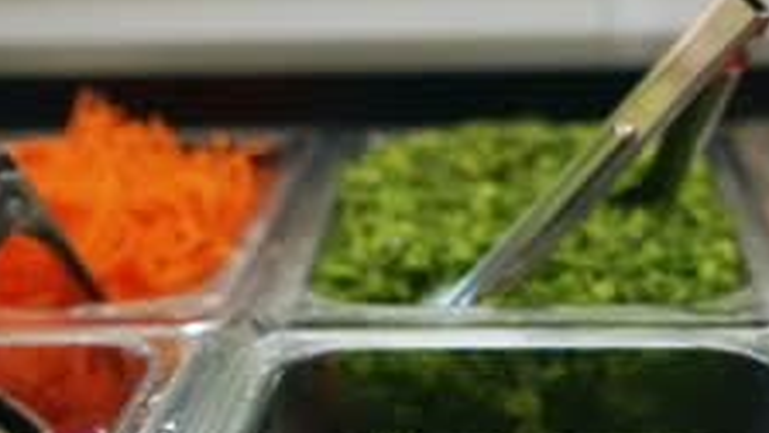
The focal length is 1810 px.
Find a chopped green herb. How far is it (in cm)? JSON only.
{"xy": [485, 194], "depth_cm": 61.4}
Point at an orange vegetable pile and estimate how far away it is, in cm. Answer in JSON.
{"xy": [87, 194], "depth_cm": 60.4}
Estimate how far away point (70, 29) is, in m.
0.69
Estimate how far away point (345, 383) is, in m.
0.53
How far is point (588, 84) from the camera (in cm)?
69.6
